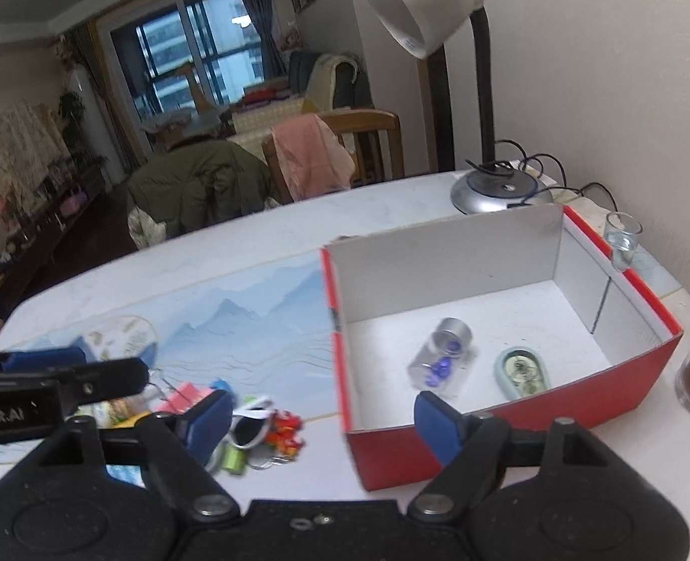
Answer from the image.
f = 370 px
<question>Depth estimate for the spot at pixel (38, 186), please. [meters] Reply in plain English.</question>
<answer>The depth is 2.75 metres.</answer>
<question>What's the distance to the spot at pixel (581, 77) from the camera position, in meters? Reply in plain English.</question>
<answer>The depth is 0.52 metres.</answer>
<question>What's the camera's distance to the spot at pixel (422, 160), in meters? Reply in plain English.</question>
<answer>2.29 metres, roughly.</answer>
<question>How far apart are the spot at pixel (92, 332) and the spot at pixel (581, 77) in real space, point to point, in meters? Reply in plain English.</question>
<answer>About 0.99 metres, straight-line.</answer>
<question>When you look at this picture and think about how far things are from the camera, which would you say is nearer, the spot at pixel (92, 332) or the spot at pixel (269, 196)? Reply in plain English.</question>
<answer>I'd say the spot at pixel (92, 332).</answer>
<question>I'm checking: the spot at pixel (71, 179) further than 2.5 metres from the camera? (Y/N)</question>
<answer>Y.</answer>
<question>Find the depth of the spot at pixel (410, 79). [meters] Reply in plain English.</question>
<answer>Maybe 1.95 metres.</answer>
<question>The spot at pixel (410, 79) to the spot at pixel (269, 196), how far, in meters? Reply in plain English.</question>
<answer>Close to 1.27 metres.</answer>
